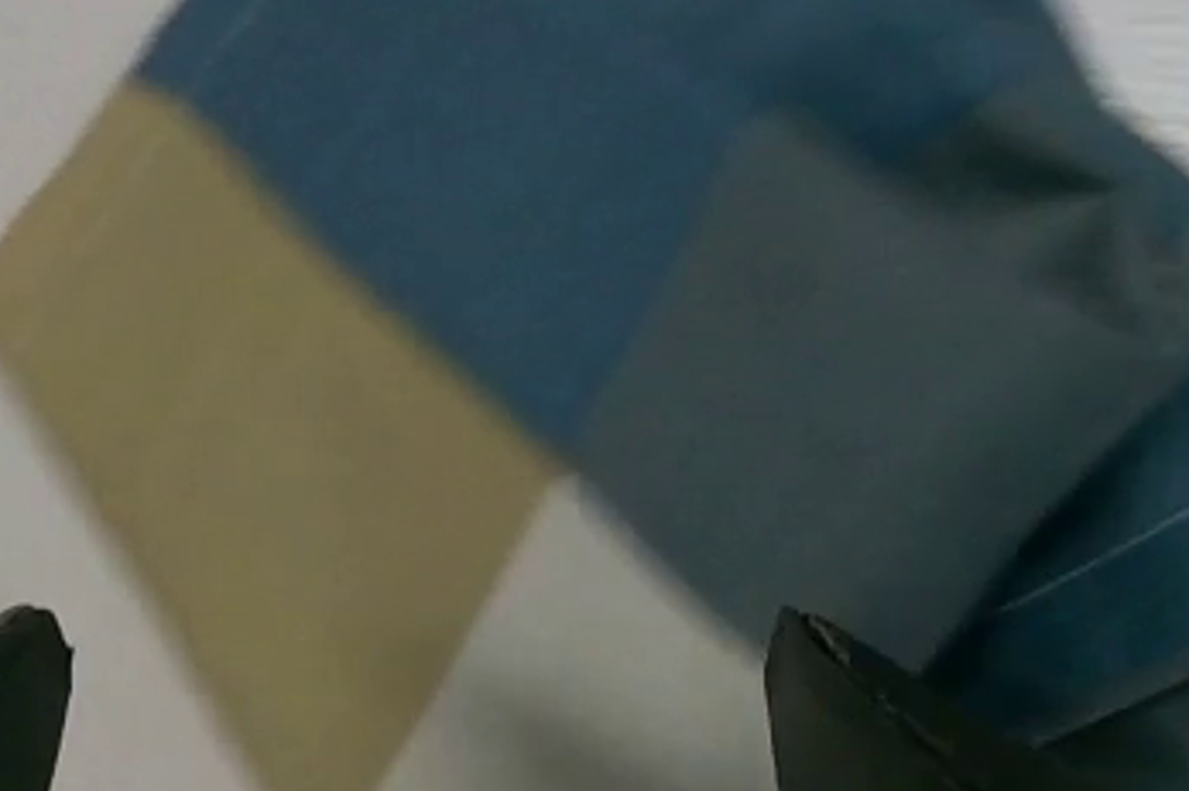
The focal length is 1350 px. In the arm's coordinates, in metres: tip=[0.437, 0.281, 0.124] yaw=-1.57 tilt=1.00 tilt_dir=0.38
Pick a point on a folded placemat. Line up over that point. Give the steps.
Folded placemat: at (501, 446)
Going straight down, the gripper lands at: (674, 607)
Offset right in the image ≈ -0.033 m
Offset up in the image ≈ 0.026 m
Image right, in the arm's axes = (cos(yaw), sin(yaw)) = (cos(-1.57), sin(-1.57)) = (0.001, -1.000)
Image up, in the arm's axes = (-sin(yaw), cos(yaw)) = (1.000, 0.001)
Move = offset right * image right + offset up * image up = -0.033 * (0.001, -1.000) + 0.026 * (1.000, 0.001) = (0.026, 0.033) m
Target = tip + move = (0.437, 0.281) + (0.026, 0.033) = (0.463, 0.314) m
Length of the move = sqrt(0.026^2 + 0.033^2) = 0.042 m
Lined up to begin with (within 0.02 m)? 0.042 >= 0.02, so no
